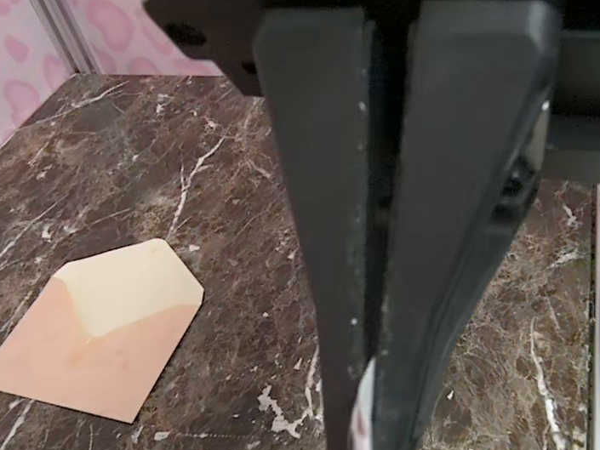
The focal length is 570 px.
Pixel [419, 281] is at a depth of 8.8 cm.
Pixel [88, 22] is at a depth of 90.9 cm.
Pixel [396, 207] is at a depth of 9.0 cm.
Pixel [1, 388] is at a depth of 49.4 cm.
Pixel [505, 361] is at a depth of 40.0 cm.
Pixel [425, 200] is at a depth of 8.7 cm.
Looking through the camera, pixel [5, 407] is about 48.0 cm away.
